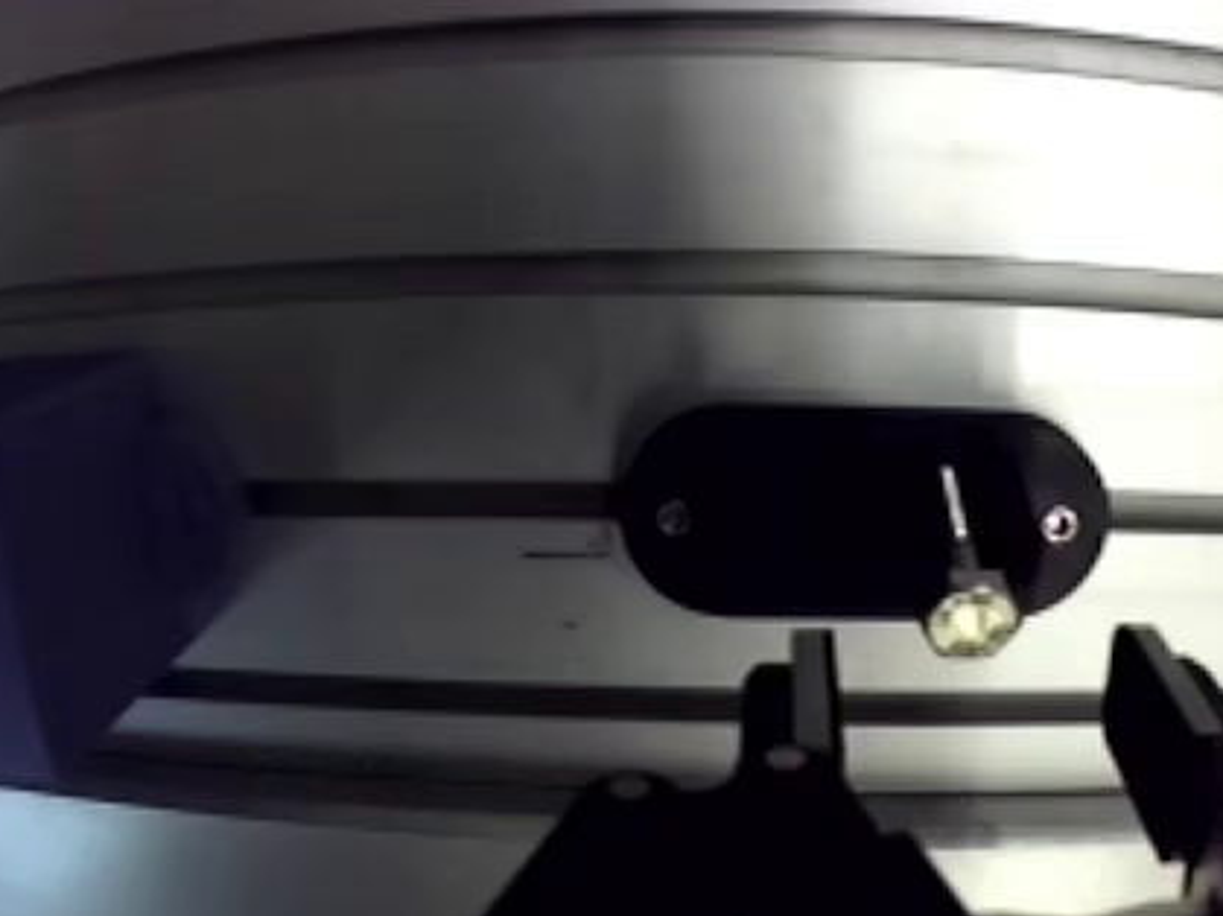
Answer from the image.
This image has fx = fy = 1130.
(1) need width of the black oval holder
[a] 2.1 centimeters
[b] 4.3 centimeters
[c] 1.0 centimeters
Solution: [b] 4.3 centimeters
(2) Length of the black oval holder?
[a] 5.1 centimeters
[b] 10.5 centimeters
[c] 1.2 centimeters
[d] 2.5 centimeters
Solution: [b] 10.5 centimeters
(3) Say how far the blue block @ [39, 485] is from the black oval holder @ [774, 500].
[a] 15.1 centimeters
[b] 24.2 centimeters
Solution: [a] 15.1 centimeters
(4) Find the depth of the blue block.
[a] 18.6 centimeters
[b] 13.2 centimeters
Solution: [a] 18.6 centimeters
